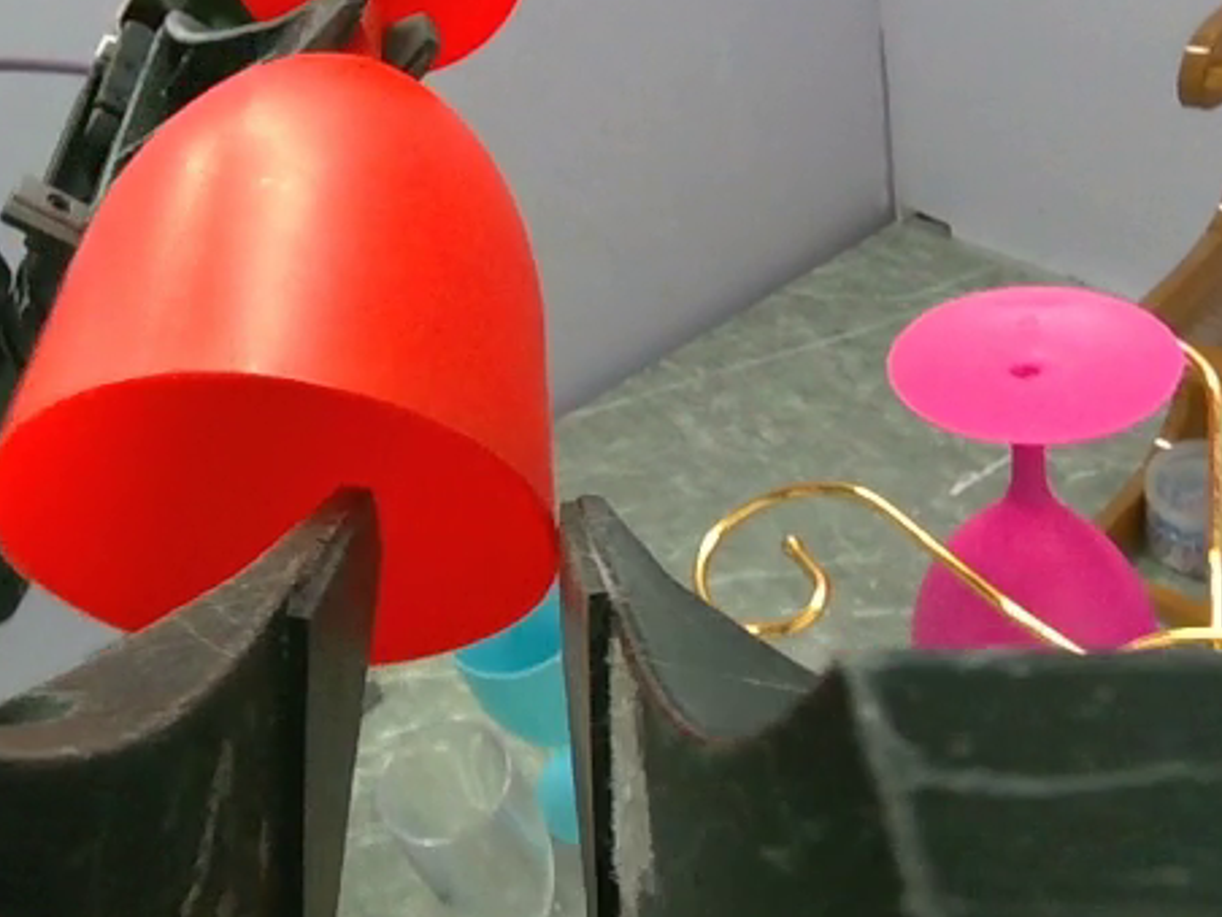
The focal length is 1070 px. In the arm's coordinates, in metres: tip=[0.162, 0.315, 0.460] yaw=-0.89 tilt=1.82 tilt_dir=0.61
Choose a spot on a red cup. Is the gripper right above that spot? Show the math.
Red cup: at (301, 309)
Going straight down, the gripper lands at: (487, 502)
Gap right in the picture ~ -0.013 m
Gap up in the picture ~ -0.001 m
Picture right, in the arm's axes = (cos(yaw), sin(yaw)) = (cos(-0.89), sin(-0.89)) = (0.629, -0.777)
Picture up, in the arm's axes = (-sin(yaw), cos(yaw)) = (0.777, 0.629)
Move = gap right * picture right + gap up * picture up = -0.013 * (0.629, -0.777) + (-0.001) * (0.777, 0.629) = (-0.009, 0.009) m
New position = tip + move = (0.162, 0.315) + (-0.009, 0.009) = (0.153, 0.324) m
Length of the move = sqrt((-0.009)**2 + 0.009**2) = 0.013 m
Lined up (within 0.02 m)? 0.013 < 0.02, so yes
